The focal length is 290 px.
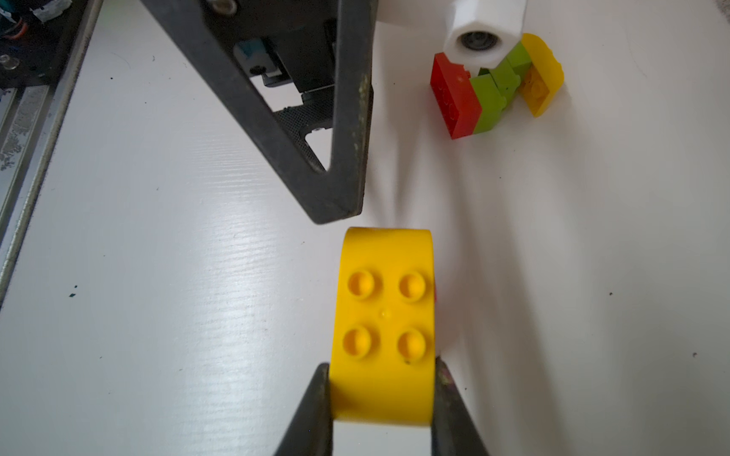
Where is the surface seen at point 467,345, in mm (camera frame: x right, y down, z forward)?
(71, 75, 193)

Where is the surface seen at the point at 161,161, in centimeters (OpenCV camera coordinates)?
(-17.4, -5.4, 25.2)

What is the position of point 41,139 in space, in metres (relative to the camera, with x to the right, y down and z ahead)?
(-0.285, -0.073, 0.263)

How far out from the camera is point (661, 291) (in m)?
0.196

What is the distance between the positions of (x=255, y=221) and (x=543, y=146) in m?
0.247

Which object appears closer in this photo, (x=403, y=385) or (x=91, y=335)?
(x=403, y=385)

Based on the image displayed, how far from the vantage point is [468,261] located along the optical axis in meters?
0.210

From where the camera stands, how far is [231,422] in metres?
0.189

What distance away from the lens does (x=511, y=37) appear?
9.9 cm

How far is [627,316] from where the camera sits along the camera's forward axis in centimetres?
19.2

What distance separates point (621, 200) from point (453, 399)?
9.33 inches

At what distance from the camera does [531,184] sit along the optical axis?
0.226 meters

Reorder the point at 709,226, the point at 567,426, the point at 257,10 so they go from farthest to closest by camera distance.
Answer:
1. the point at 709,226
2. the point at 567,426
3. the point at 257,10

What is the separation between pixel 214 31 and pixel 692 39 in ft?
1.407

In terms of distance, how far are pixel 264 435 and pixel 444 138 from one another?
0.243 meters

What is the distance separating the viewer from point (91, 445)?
19.1 cm

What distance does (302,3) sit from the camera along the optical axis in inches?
3.18

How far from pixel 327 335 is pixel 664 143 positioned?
316 millimetres

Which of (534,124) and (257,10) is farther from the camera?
(534,124)

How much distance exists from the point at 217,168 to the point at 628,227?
1.095 feet

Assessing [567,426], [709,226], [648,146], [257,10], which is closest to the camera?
[257,10]

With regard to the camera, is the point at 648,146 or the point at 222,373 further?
the point at 648,146

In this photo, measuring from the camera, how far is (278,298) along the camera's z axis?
21.1 centimetres
